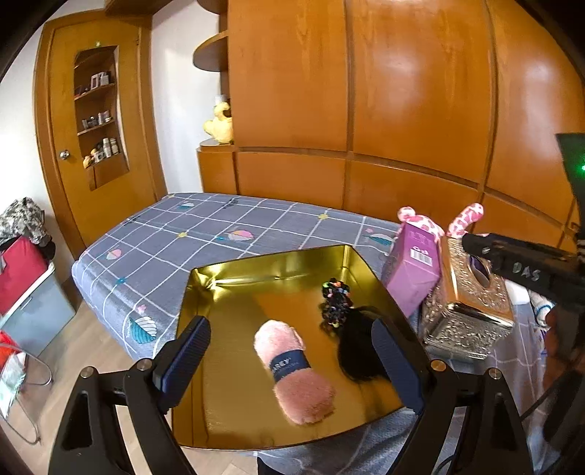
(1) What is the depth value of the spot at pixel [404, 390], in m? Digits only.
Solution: 0.069
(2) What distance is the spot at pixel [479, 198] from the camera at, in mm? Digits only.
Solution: 431
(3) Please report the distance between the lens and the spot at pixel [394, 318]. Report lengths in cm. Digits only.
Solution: 26.4
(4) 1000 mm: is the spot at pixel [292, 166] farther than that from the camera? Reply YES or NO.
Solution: NO
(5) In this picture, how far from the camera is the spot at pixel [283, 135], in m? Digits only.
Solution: 0.599
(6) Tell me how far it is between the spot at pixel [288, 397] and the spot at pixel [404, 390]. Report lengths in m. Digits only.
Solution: 0.161
